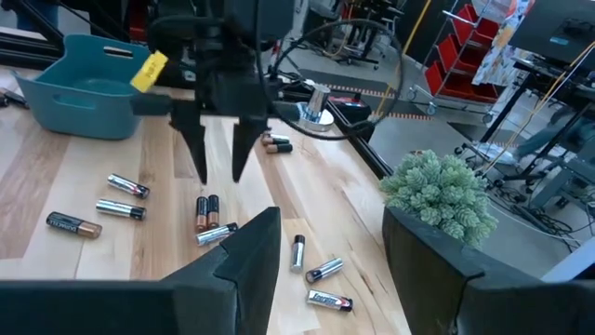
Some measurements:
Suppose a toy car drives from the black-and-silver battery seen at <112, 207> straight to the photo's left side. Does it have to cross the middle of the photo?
No.
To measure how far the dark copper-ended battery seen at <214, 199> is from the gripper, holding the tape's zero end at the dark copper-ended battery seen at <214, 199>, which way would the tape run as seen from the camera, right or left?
Right.
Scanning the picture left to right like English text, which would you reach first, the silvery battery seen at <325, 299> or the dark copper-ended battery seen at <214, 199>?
The dark copper-ended battery.
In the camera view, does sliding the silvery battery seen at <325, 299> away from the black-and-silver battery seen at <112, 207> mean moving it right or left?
Right.
